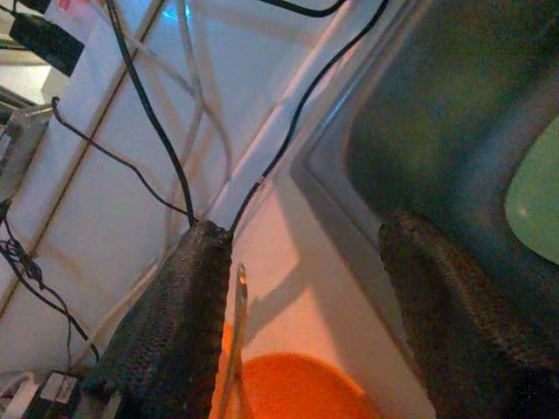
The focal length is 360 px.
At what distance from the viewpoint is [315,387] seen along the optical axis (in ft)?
0.576

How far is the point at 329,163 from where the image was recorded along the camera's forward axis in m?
0.319

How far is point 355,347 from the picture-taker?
0.181 meters

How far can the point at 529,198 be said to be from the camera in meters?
0.304

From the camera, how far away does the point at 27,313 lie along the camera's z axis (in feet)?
1.536

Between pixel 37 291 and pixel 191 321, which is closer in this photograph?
pixel 191 321

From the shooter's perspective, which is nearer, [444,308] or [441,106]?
[444,308]

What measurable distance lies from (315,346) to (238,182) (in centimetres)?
27.0

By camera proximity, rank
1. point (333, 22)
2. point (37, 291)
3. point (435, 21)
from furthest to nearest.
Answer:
point (37, 291)
point (333, 22)
point (435, 21)

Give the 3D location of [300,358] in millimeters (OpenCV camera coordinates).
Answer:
(8, 81, 192)

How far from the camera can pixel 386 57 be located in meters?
0.328

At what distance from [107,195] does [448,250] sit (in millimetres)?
414

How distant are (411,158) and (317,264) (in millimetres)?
147

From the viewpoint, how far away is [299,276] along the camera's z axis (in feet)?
0.871

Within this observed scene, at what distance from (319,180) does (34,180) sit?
0.317m

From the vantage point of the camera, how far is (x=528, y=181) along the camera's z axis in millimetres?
313

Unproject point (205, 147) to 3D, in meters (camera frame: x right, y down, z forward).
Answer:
(-0.094, -0.075, 0.417)

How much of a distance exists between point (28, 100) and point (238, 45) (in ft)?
0.738

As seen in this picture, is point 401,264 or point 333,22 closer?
point 401,264

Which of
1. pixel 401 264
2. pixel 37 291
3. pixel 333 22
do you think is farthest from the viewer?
pixel 37 291

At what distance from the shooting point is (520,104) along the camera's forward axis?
0.347m

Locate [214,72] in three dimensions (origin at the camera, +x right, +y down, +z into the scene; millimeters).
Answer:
(-77, -150, 383)

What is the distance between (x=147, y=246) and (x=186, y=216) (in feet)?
0.220
